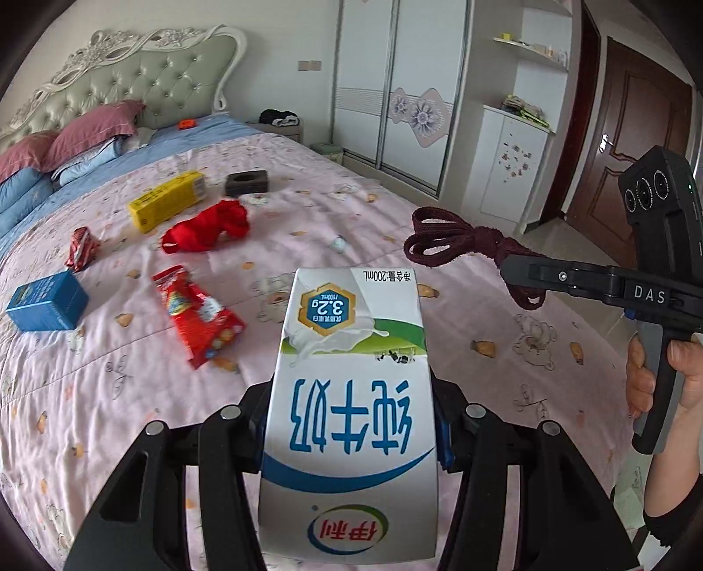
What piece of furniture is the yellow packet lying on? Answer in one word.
Bed
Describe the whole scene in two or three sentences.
This is a bedroom with a large bed covered in a pale pink patterned sheet, with several small items scattered on it. In the foreground, black gripper jaws hold a carton, and on the right a hand holds a second black gripper with a bundle of dark red cord. A wardrobe with sliding doors and a brown door are in the background.
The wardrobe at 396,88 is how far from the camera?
133.7 centimeters
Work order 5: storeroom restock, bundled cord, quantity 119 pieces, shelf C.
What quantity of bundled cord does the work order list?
119 pieces
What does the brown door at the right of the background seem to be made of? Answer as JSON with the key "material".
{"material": "wood"}
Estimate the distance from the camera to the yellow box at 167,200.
29.4 centimeters
